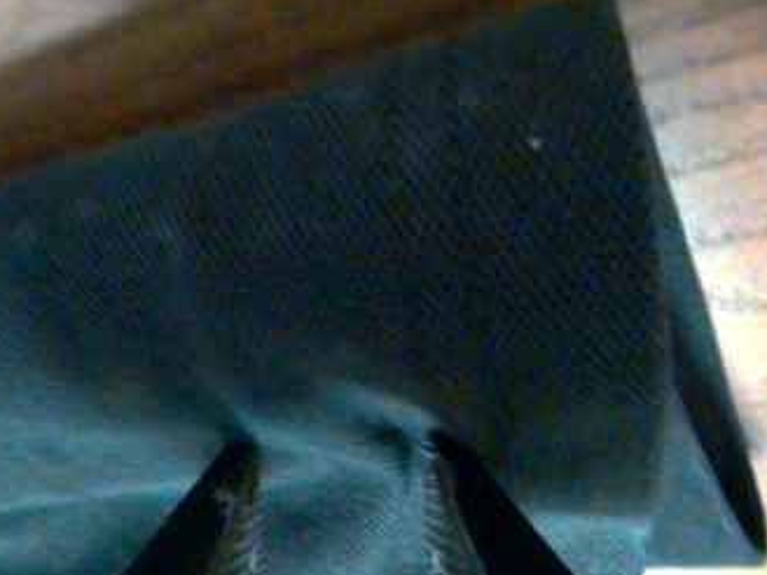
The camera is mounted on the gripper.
aim check on the garment located at (337, 274), tolerance 2 inches
Reply YES or NO.
Answer:
YES
Say the depth of the garment located at (337, 274). I need it in inches.
Answer:
It's roughly 3.4 inches from the lens.
